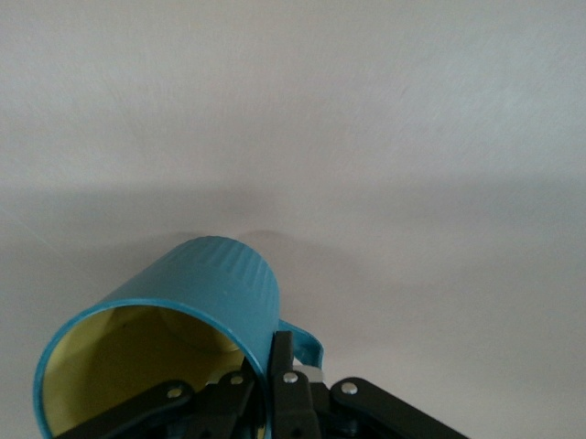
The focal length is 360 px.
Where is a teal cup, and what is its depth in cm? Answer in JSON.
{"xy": [198, 313], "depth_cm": 11.3}
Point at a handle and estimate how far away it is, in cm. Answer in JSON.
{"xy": [308, 349], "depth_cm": 18.3}
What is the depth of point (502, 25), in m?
0.219
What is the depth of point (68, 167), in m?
0.244
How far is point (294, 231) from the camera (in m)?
0.249
